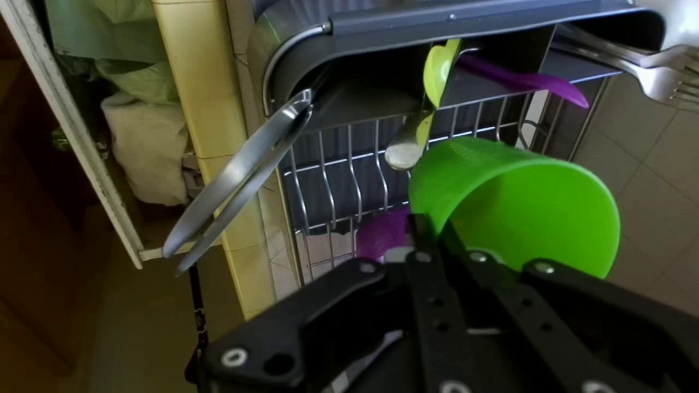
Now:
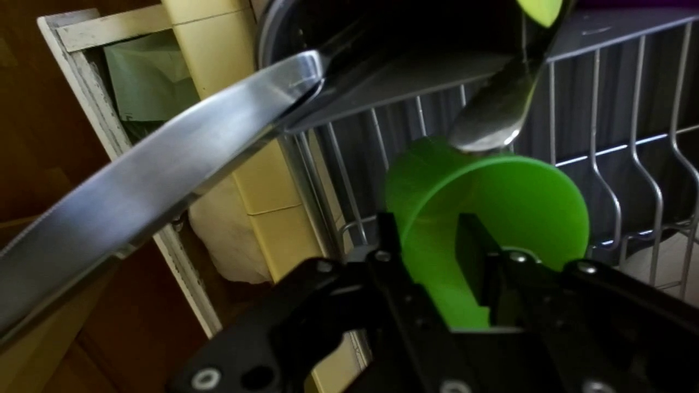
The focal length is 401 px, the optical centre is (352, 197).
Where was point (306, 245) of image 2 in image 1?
hidden
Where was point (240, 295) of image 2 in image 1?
[154, 214]
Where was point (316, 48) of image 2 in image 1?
[310, 86]
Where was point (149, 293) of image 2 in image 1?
[23, 207]
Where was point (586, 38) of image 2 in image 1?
[455, 97]
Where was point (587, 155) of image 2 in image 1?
[448, 135]
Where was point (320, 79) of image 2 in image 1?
[310, 104]
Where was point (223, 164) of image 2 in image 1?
[261, 162]
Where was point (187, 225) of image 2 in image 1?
[110, 152]
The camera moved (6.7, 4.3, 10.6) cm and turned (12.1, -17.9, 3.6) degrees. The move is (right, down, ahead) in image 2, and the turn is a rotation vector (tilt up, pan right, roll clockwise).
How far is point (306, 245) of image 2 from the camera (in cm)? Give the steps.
Match in image 1: hidden, so can't triangulate
Estimated depth ≈ 36.7 cm
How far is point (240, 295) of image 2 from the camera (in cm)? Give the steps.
Match in image 1: (154, 214)
Lens distortion: small
Corrected for the turn = (154, 214) rotated by (-12.1, 17.9, -3.6) degrees = (293, 304)
Disparity in x = 293 − 240 = 53 px
Pixels from centre = 293 − 352 = -59 px
Depth = (focal length × move right − pixels from centre × move ahead) / disparity = (401 × 6.7 − (-59) × 10.6) / 53 = (2686.7 − (-625.4)) / 53 = 3312.1 / 53 = 62.5 cm
